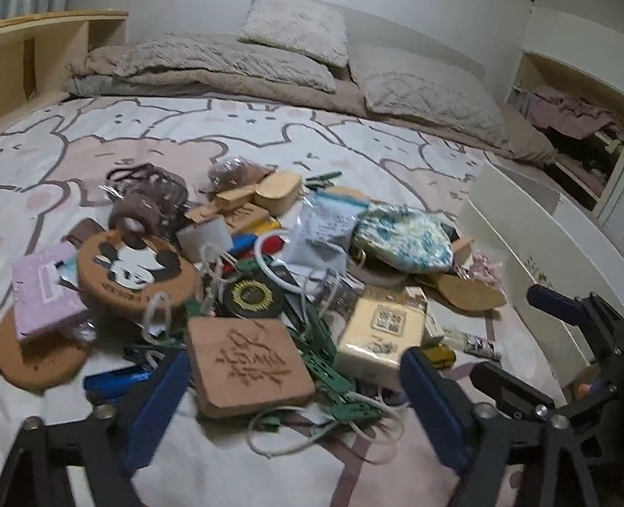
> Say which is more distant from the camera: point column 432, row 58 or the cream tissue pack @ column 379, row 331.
point column 432, row 58
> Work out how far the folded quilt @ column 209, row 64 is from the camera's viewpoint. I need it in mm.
approx. 672 millimetres
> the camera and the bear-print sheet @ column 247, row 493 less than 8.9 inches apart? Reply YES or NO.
YES
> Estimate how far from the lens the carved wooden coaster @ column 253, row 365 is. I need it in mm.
approx. 164 millimetres
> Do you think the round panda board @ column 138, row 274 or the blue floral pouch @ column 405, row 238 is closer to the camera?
the round panda board
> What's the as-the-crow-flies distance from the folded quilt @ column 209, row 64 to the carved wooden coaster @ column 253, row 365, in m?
approx. 0.831 metres
